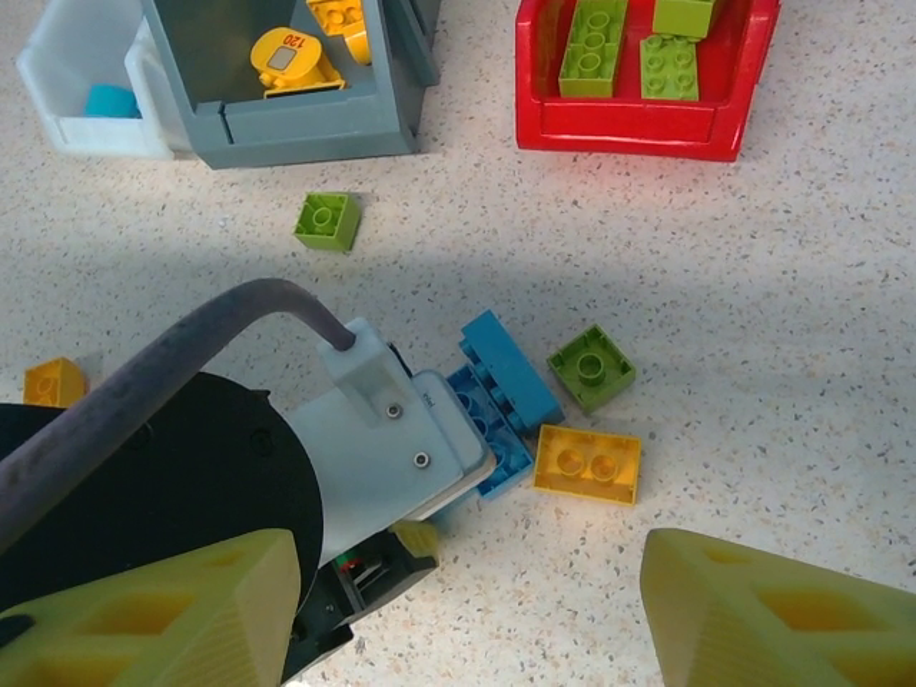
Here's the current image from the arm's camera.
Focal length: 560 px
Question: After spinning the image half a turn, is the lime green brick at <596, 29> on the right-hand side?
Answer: no

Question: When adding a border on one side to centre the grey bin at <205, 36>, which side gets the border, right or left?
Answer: left

